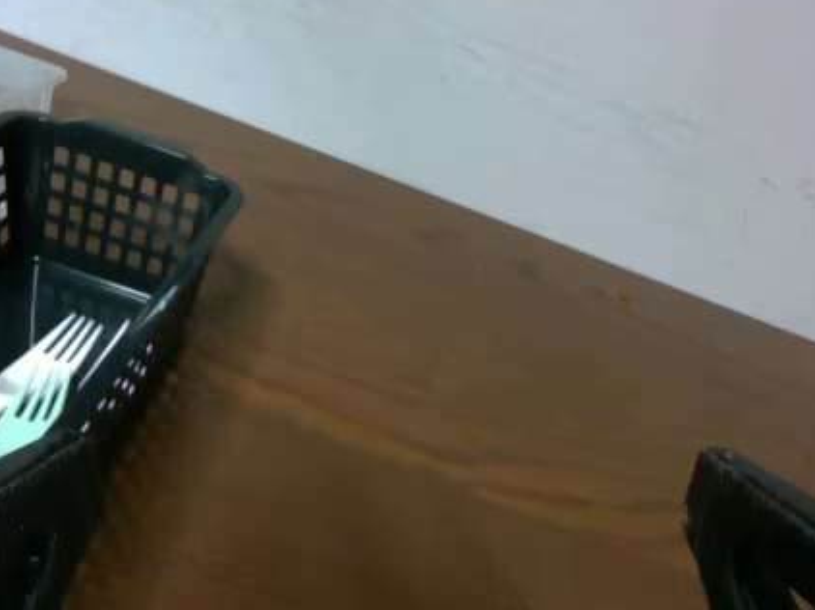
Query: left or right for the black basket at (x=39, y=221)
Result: Left.
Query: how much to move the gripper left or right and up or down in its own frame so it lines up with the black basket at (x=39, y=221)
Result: Left by 18.9 centimetres and down by 4.9 centimetres.
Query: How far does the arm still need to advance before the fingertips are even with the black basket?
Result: 24.0 centimetres.
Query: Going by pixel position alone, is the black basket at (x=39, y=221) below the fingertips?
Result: No.
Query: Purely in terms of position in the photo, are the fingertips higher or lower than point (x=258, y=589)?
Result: Higher.
